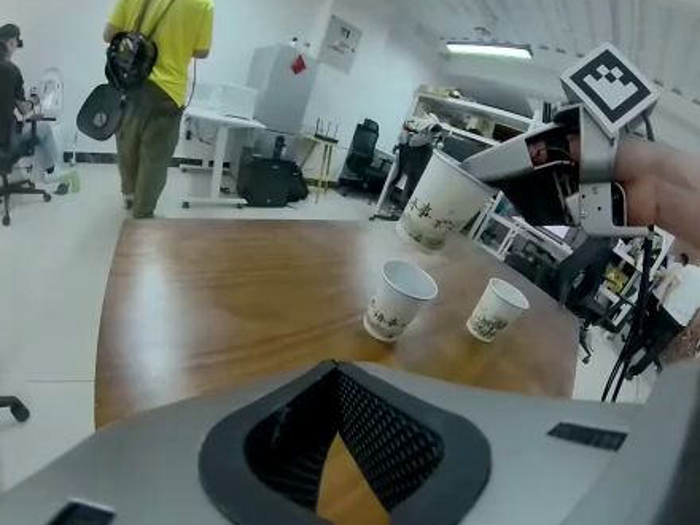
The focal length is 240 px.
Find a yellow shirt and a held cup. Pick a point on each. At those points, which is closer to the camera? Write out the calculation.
Yellow shirt: pixel (164, 45), depth ~ 83.7 cm
Held cup: pixel (444, 198), depth ~ 20.0 cm
Comparison: 20.0 < 83.7
Closer to the camera: held cup
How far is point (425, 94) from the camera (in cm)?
346.1
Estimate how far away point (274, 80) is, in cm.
200.6
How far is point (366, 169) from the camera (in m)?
3.554
